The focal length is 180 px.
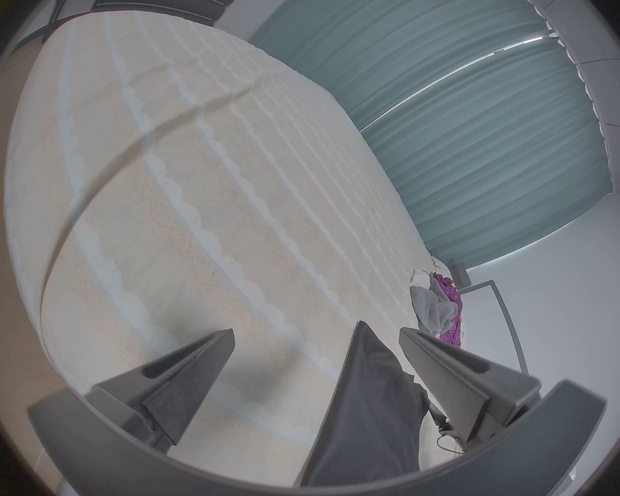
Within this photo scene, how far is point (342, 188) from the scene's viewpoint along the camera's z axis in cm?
39.2

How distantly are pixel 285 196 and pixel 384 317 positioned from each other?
277 millimetres

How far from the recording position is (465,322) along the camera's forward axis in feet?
3.402

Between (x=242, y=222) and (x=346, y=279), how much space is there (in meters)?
0.169

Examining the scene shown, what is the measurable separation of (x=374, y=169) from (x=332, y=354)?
34.71 inches

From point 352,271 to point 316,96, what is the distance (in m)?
0.798

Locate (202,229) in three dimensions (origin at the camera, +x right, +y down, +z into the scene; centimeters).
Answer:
(-9.1, -1.5, 13.9)

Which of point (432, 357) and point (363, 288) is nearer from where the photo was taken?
point (432, 357)

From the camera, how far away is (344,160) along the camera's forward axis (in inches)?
19.35

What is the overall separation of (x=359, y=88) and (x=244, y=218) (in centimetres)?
165.5

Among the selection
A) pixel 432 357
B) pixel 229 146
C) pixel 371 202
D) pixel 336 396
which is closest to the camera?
pixel 432 357

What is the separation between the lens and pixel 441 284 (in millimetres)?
574

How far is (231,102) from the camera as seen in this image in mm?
217

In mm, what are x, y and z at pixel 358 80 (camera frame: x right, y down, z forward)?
(383, -1362, 1099)

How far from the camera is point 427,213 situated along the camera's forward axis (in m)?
1.418

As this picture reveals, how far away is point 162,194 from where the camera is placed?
4.75 inches

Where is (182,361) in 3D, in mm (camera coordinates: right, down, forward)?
(-51, 45, 55)

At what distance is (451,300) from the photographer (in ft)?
1.730

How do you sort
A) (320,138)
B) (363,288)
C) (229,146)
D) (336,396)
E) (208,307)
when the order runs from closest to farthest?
1. (208,307)
2. (336,396)
3. (229,146)
4. (363,288)
5. (320,138)

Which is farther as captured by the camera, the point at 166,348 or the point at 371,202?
the point at 371,202

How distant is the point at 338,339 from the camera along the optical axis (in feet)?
0.672

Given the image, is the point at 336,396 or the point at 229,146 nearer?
the point at 336,396
